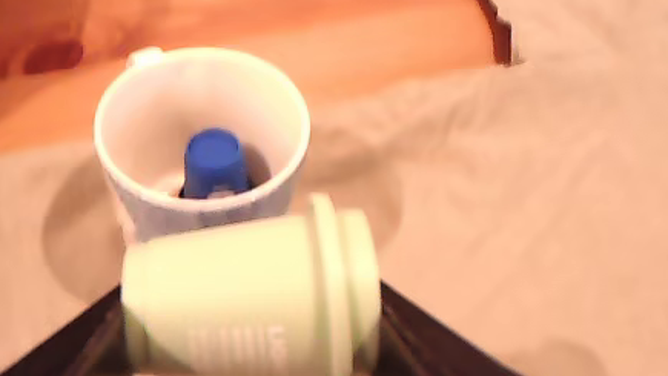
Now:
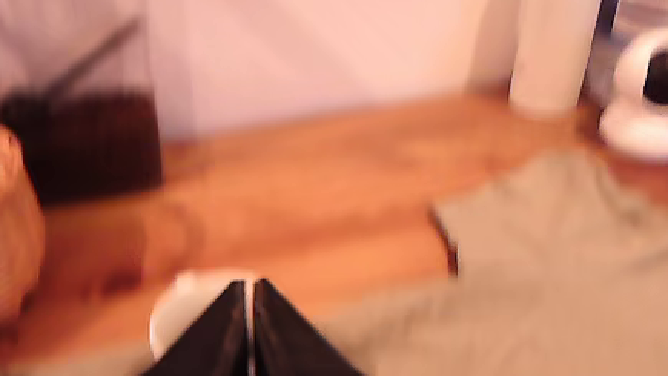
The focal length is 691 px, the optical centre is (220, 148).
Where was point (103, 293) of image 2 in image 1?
[27, 72]
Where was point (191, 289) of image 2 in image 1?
[153, 71]
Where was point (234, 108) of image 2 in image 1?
out of view
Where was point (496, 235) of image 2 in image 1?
[558, 12]
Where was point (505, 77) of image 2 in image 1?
out of view
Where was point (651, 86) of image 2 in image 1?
out of view
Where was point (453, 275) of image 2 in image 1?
[503, 61]
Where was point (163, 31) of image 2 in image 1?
out of view
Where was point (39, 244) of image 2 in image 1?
out of view
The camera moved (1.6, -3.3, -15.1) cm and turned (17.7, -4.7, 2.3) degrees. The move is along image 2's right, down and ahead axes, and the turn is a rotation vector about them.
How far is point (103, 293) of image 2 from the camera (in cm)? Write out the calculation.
Match in image 1: (27, 72)
Lens distortion: small
Corrected for the turn = (27, 72) rotated by (-17.7, 4.7, -2.3) degrees = (86, 294)
Shift in x = 86 - 103 = -17 px
Pixels from centre = 86 - 220 = -134 px
Depth = (focal length * move right - pixels from centre * move ahead) / shift = (691 * 1.6 - (-134) * (-15.1)) / (-17) = (1105.6 - 2023.4) / (-17) = -917.8 / (-17) = 54.0 cm
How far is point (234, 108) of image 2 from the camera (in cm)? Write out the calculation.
Match in image 1: out of view, so can't triangulate
Depth by eye ~ 75.0 cm
